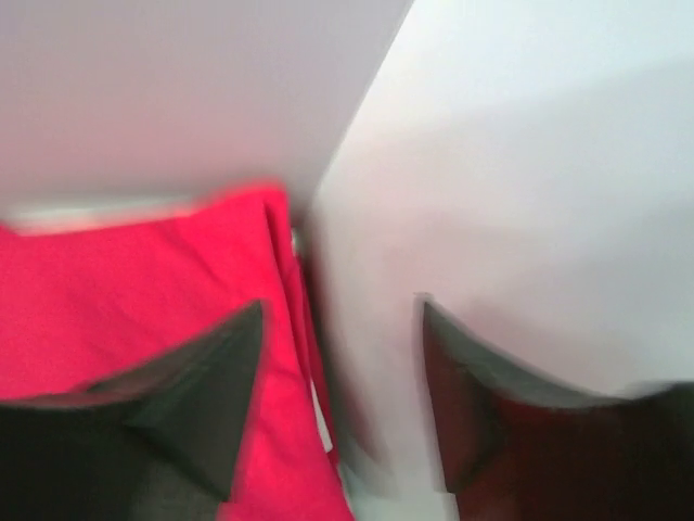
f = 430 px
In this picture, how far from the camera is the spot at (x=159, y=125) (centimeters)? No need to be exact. 21 centimeters, roughly.
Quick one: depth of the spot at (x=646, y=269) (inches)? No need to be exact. 4 inches.
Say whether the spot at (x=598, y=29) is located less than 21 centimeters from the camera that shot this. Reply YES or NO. YES
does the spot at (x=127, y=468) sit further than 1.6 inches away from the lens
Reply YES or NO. YES
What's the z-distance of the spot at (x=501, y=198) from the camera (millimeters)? Approximately 150 millimeters.
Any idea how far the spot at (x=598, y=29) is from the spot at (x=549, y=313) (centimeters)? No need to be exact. It comes to 8 centimeters.
